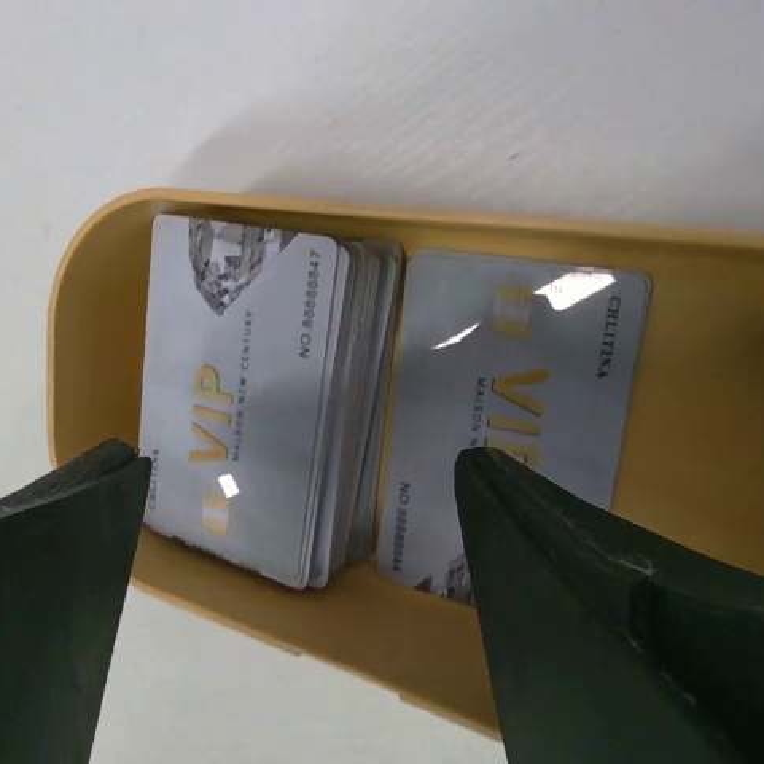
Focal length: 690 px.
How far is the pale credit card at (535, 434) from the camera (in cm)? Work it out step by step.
Actual size ≈ 5.5 cm
Endpoints: (390, 418), (619, 444)
Apparent size = √((619 − 390)² + (444 − 418)²) = 230 px
Depth = focal length × actual size ÷ apparent size = 690 × 5.5 ÷ 230 = 16.5 cm
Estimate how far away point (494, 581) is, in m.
0.12
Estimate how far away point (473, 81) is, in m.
0.17
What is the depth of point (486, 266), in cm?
16.3
